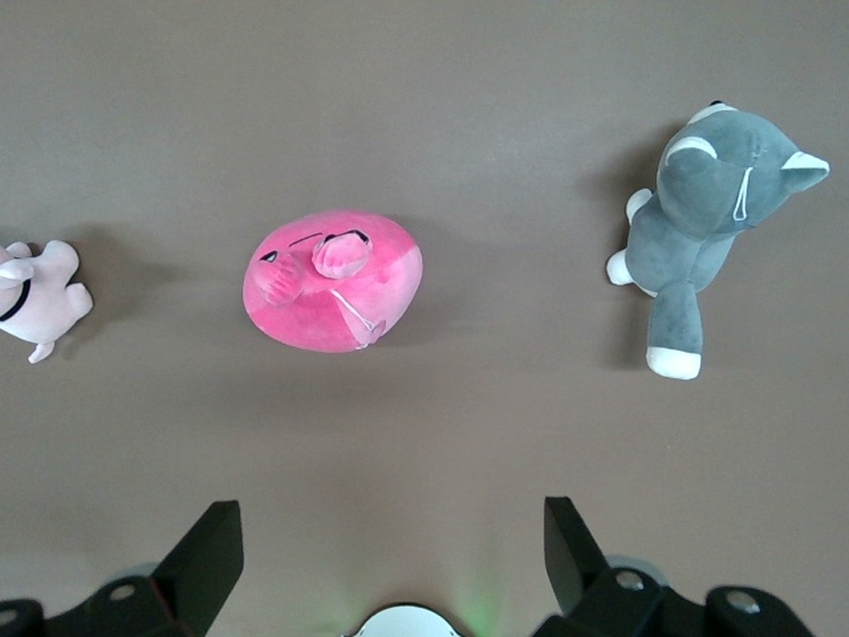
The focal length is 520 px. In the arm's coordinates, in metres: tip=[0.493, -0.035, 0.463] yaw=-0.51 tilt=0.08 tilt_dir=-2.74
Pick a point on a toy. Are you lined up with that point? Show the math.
Toy: at (334, 278)
Where the gripper would land: (434, 300)
Offset right in the picture ≈ -0.080 m
Offset up in the picture ≈ 0.046 m
Picture right, in the arm's axes = (cos(yaw), sin(yaw)) = (cos(-0.51), sin(-0.51)) = (0.873, -0.488)
Picture up, in the arm's axes = (-sin(yaw), cos(yaw)) = (0.488, 0.873)
Move = offset right × picture right + offset up × picture up = -0.080 × (0.873, -0.488) + 0.046 × (0.488, 0.873) = (-0.047, 0.079) m
Goal = tip + move = (0.493, -0.035) + (-0.047, 0.079) = (0.446, 0.044) m
Length of the move = √((-0.047)² + 0.079²) = 0.092 m
Lined up (within 0.02 m)? 0.092 ≥ 0.02, so no
